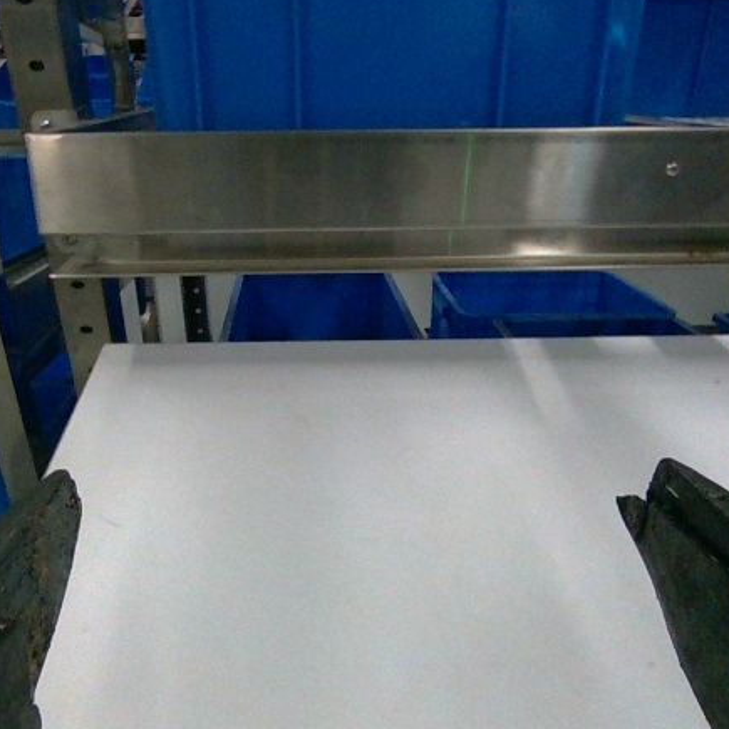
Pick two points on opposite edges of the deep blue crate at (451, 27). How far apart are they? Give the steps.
True size ≈ 32.0 cm
Opposite edges: (146, 27), (639, 27)
Apparent size = 639 - 146 = 493 px
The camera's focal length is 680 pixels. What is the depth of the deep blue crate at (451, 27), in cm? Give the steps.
Distance from the camera = focal length · true size / apparent size = 680 · 32.0 / 493 = 44.1 cm
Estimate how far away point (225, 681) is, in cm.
30.6
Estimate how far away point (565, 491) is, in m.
0.412
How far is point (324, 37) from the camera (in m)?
0.433
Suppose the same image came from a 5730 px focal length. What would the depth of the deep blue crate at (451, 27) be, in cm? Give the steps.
Distance from the camera = focal length · true size / apparent size = 5730 · 32.0 / 493 = 371.9 cm
